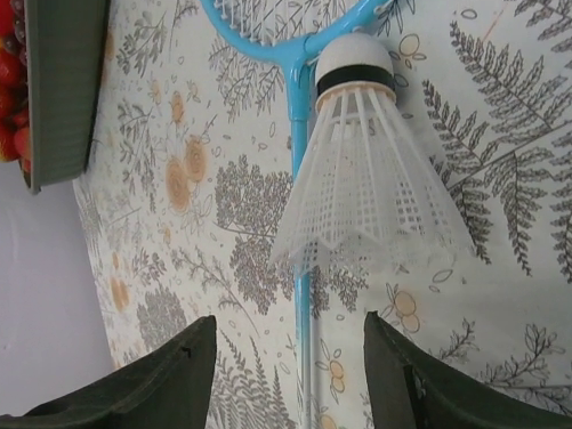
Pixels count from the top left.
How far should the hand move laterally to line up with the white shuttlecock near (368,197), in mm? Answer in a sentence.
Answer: The sideways correction needed to align the end effector with the white shuttlecock near (368,197) is 21 millimeters right.
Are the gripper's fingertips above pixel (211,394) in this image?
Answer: Yes.
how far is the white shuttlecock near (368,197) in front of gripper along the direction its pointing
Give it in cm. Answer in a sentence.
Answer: The approach depth from the fingertips to the white shuttlecock near (368,197) is about 0.8 centimeters.
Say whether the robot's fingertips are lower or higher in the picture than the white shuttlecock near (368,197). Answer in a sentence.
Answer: The robot's fingertips are lower in the picture.
